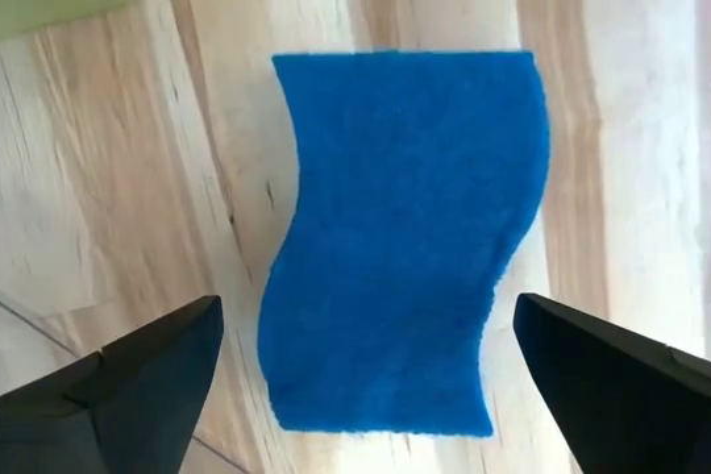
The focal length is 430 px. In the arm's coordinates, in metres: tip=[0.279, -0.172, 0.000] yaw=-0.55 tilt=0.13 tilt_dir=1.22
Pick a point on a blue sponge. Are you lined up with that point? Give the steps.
Blue sponge: at (400, 237)
Spot straight below the gripper: (376, 300)
Error right in the picture: about 0.007 m
Error up in the picture: about 0.018 m
Picture right, in the arm's axes = (cos(yaw), sin(yaw)) = (cos(-0.55), sin(-0.55)) = (0.853, -0.523)
Picture up, in the arm's axes = (-sin(yaw), cos(yaw)) = (0.523, 0.853)
Move = error right * picture right + error up * picture up = 0.007 * (0.853, -0.523) + 0.018 * (0.523, 0.853) = (0.015, 0.012) m
New position = tip + move = (0.279, -0.172) + (0.015, 0.012) = (0.294, -0.160) m
Length of the move = sqrt(0.015^2 + 0.012^2) = 0.019 m
Lined up (within 0.02 m)? 0.019 < 0.02, so yes
